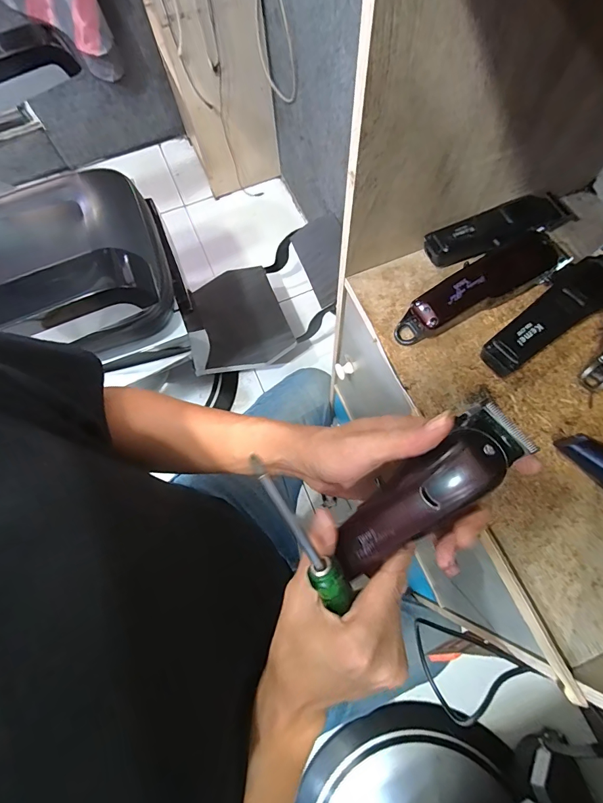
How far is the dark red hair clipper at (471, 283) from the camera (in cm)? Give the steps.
Endpoints: (394, 331), (560, 248)
True size: about 17.5 cm
Size in the image = sqrt((560 - 394)^2 + (331 - 248)^2) = 186 px
Focal length: about 390 px
Depth = focal length * true size / size in the image = 390 * 17.5 / 186 = 36.7 cm
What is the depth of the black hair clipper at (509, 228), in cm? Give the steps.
Endpoints: (425, 253), (565, 205)
True size: about 15.1 cm
Size in the image = sqrt((565 - 425)^2 + (253 - 205)^2) = 148 px
Depth = focal length * true size / size in the image = 390 * 15.1 / 148 = 39.8 cm
